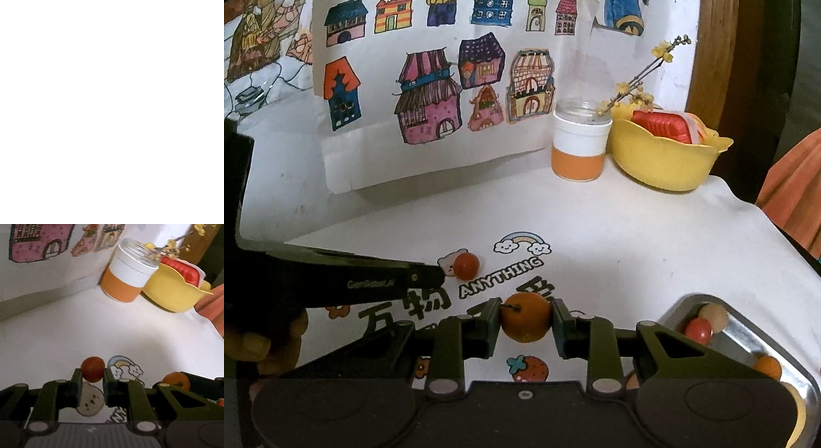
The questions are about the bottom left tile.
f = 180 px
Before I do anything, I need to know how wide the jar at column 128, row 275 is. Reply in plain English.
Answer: It measures about 3.1 inches.
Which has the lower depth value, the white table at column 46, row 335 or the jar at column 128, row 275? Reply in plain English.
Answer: That would be the white table.
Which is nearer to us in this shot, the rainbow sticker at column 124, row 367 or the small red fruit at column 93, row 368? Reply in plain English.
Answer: The small red fruit is nearer.
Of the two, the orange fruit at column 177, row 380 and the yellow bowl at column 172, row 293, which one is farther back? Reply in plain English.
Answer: Farther: the yellow bowl
